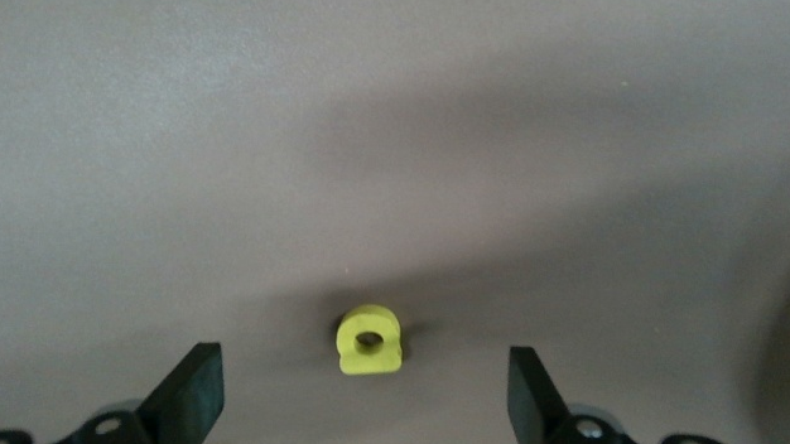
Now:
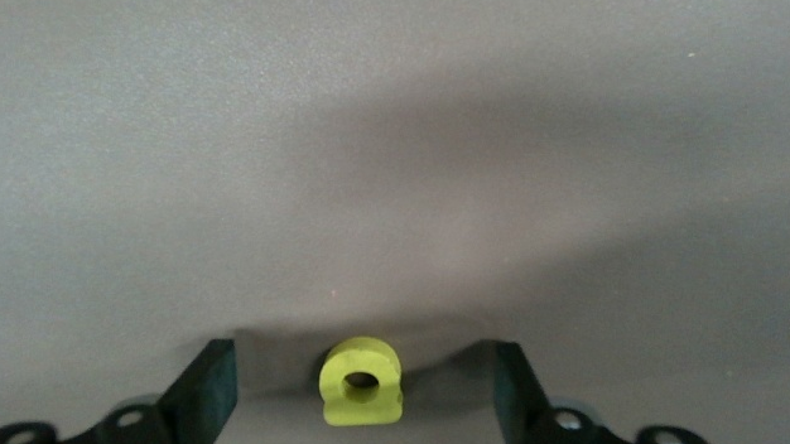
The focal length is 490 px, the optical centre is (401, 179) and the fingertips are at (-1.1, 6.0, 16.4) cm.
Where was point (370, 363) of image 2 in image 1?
[376, 325]
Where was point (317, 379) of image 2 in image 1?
[334, 337]
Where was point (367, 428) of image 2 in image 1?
[374, 375]
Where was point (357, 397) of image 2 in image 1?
[366, 351]
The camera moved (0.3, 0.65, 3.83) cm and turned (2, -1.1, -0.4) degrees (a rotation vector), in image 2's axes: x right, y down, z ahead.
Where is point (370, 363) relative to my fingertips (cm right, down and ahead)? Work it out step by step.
In image 1: (376, 325)
Lens distortion: small, but there's too little parallax to triangulate reliably
Depth by eye ~ 14.9 cm
Right of the camera = (x - centre x) * depth / focal length = (370 - 401) * 14.9 / 490 = -0.9 cm
Down from the camera = (y - centre y) * depth / focal length = (363 - 179) * 14.9 / 490 = 5.6 cm
From the fingertips = (right, down, depth) - fingertips = (-0.9, 5.6, 14.9) - (-1.1, 6.0, 16.4) = (0.2, -0.4, -1.5) cm
Between the fingers? yes
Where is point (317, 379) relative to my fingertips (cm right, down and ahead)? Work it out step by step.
In image 1: (334, 337)
Lens distortion: small
Corrected for the turn = (334, 337) rotated by (-2, 1.1, 0.4) degrees = (342, 355)
Shift in x = 342 - 317 = 25 px
Pixels from centre = 342 - 401 = -59 px
Depth = (focal length * move right - pixels from centre * move ahead) / shift = (490 * 0.3 - (-59) * 3.83) / 25 = (147 - (-225.97)) / 25 = 372.97 / 25 = 14.9 cm
Right of the camera = (x - centre x) * depth / focal length = (317 - 401) * 14.9 / 490 = -2.6 cm
Down from the camera = (y - centre y) * depth / focal length = (379 - 179) * 14.9 / 490 = 6.1 cm
From the fingertips = (right, down, depth) - fingertips = (-2.6, 6.1, 14.9) - (-1.1, 6.0, 16.4) = (-1.5, 0.1, -1.5) cm
Between the fingers? yes
